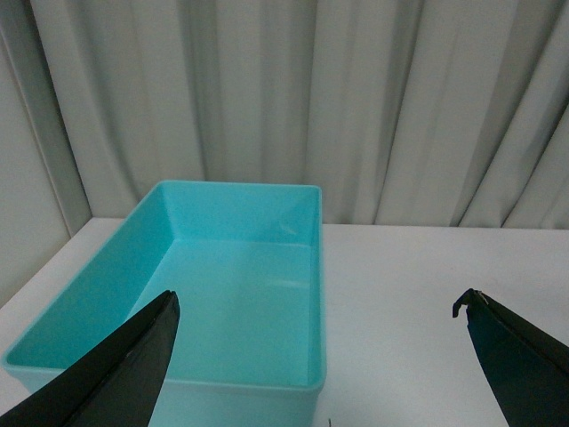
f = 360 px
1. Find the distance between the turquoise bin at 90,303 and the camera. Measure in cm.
Close to 35.4cm.
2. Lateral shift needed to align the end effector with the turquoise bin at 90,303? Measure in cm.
Estimate: 20.4cm to the left.
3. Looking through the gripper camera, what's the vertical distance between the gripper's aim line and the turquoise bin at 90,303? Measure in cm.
18.2cm down in the tool frame.
